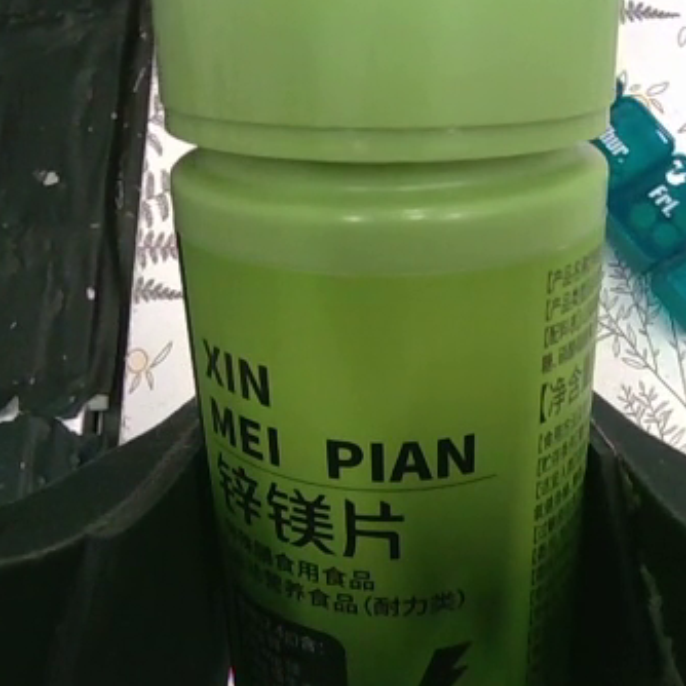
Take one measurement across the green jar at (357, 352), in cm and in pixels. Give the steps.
True size ~ 4.4 cm
Endpoints: (192, 352), (594, 352)
Apparent size = 594 - 192 = 402 px
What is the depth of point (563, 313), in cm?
8.2
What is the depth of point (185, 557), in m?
0.096
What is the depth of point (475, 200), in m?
0.072
